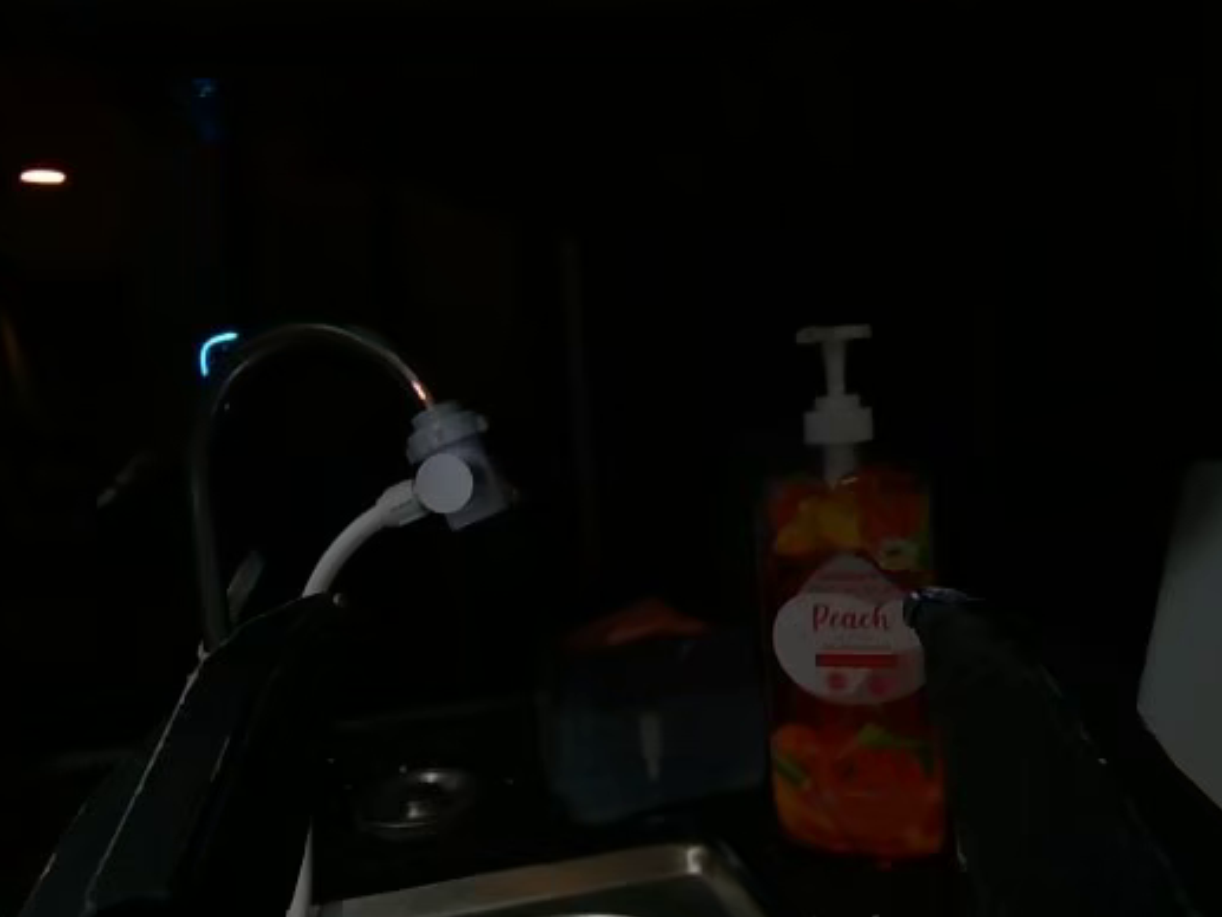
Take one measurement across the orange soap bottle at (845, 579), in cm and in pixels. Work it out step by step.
Physical span ~ 26.1 cm
Edge pixels: (832, 329), (860, 853)
Span in pixels = sqrt((860 - 832)**2 + (853 - 329)**2) = 525 px
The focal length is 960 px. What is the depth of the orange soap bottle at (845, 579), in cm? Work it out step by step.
Distance = focal length * physical span / span in pixels = 960 * 26.1 / 525 = 47.7 cm
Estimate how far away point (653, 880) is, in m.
0.522
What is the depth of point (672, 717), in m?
0.545
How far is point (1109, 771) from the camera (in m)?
0.071
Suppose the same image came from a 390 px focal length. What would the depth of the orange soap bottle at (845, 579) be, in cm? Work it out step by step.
Distance = focal length * physical span / span in pixels = 390 * 26.1 / 525 = 19.4 cm
